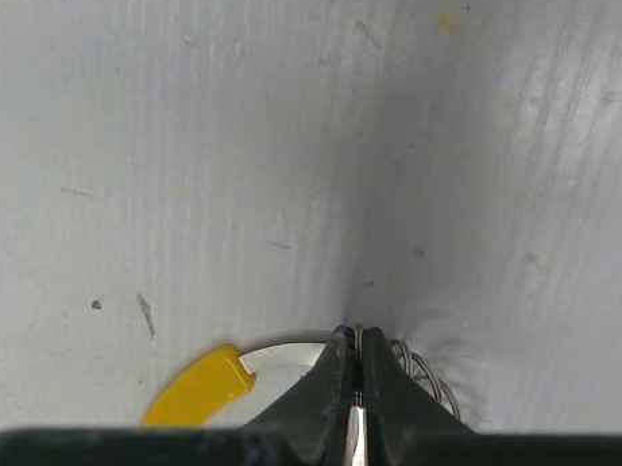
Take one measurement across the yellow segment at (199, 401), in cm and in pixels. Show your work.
Real span ≈ 1.7 cm
Opposite edges: (181, 374), (210, 417)
Span in pixels = √((210 − 181)² + (417 − 374)²) = 52 px
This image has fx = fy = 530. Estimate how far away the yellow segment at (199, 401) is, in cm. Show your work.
Depth = focal length × real span / span in pixels = 530 × 1.7 / 52 = 17.3 cm
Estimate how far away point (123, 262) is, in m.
0.153
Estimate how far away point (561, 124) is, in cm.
12.1
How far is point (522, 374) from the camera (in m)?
0.153
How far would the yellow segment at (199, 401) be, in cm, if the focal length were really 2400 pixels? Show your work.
Depth = focal length × real span / span in pixels = 2400 × 1.7 / 52 = 78.5 cm
